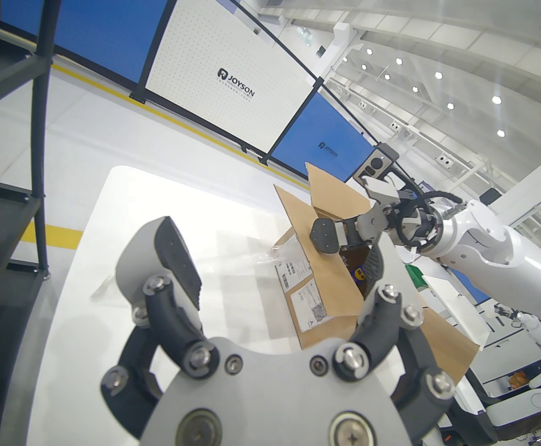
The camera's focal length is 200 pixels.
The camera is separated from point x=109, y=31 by 1.46 m.
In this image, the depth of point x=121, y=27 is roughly 1.46 m.
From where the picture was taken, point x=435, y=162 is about 5.72 m away.
